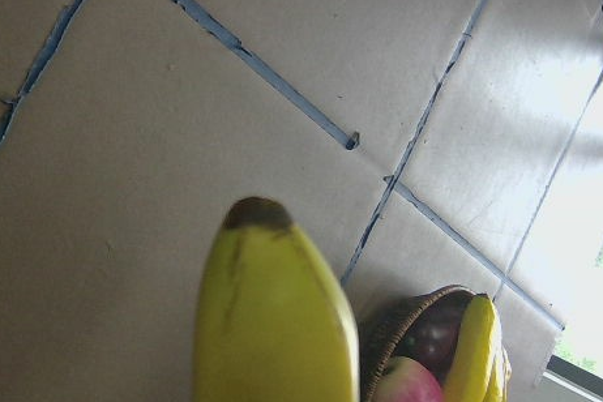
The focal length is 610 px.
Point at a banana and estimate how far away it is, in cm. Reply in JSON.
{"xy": [277, 355], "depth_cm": 15.3}
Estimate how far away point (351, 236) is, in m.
0.601
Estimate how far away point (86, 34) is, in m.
0.358
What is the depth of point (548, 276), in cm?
102.7
